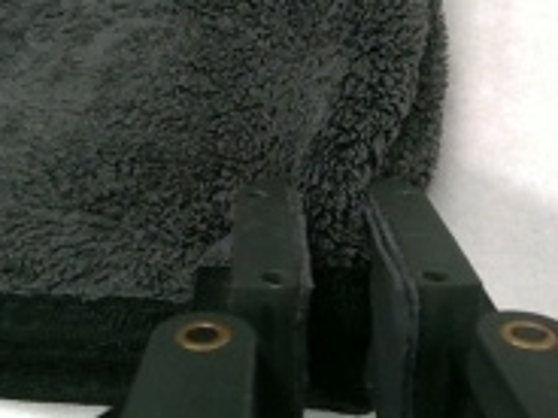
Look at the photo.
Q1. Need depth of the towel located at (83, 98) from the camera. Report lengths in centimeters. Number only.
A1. 12.8

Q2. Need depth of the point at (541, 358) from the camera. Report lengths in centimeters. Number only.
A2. 6.4

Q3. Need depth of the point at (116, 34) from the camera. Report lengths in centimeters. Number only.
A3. 13.5

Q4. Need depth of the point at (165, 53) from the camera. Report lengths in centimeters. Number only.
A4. 12.5

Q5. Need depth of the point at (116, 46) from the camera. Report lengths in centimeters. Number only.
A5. 13.2

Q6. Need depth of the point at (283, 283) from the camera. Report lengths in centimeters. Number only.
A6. 7.3

